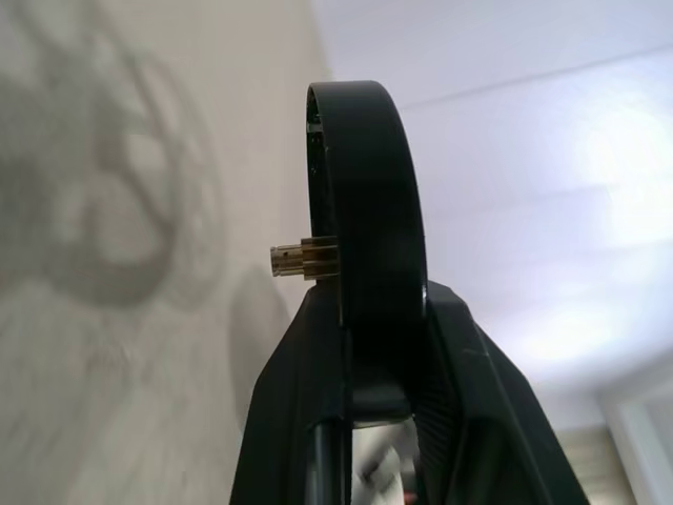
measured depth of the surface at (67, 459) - 8.9cm
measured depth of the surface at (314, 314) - 7.4cm
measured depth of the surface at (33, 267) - 8.8cm
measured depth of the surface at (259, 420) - 6.1cm
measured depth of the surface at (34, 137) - 9.5cm
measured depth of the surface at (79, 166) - 10.6cm
